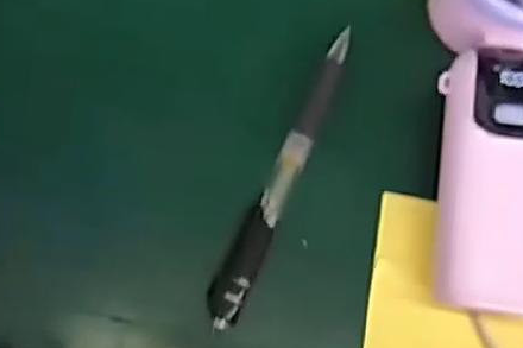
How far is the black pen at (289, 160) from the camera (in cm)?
33.3
